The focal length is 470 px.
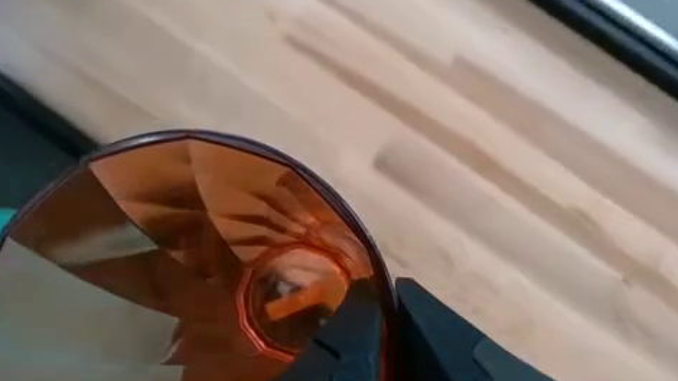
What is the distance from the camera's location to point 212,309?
5.02 inches

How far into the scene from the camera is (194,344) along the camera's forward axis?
0.12 m

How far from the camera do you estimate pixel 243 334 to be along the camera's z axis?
0.412 feet

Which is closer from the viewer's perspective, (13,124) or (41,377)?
(41,377)

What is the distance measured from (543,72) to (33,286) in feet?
1.21

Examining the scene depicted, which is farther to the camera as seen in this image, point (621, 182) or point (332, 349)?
point (621, 182)

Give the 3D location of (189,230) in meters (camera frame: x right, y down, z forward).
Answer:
(-0.040, 0.011, 0.124)

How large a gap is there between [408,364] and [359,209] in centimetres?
27.0

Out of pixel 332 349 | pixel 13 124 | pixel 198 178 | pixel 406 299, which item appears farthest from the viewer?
pixel 13 124

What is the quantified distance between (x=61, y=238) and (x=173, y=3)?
30.9cm

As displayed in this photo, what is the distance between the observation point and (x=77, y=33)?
36.7 centimetres

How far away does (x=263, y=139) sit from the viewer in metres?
0.36

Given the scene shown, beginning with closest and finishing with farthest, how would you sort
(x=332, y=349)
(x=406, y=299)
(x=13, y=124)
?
(x=332, y=349), (x=406, y=299), (x=13, y=124)

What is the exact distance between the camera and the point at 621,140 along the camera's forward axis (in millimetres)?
364

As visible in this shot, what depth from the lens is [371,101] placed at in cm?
36.4

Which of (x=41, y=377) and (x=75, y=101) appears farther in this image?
(x=75, y=101)

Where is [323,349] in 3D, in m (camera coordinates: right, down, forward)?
(-0.002, 0.024, 0.069)

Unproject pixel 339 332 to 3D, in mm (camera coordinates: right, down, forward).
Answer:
(0, 23, 76)

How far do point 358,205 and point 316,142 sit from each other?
5.8 cm

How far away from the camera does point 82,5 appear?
0.37 m

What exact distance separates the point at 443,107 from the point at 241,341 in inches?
11.13

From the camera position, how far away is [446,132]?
14.25 inches

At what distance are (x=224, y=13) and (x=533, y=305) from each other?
32.3 cm
